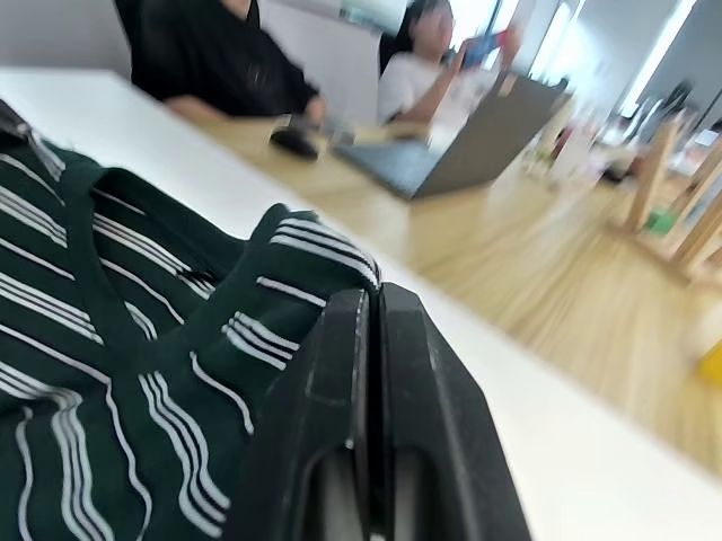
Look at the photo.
Q: Depth reading at the surface at x=395, y=337, in centimeters?
A: around 7 centimetres
Q: Guess how far the surface at x=314, y=230 is from the lens. I need it in centimeters.
A: around 11 centimetres
Q: the depth at the surface at x=348, y=253, in centimeters?
A: around 11 centimetres
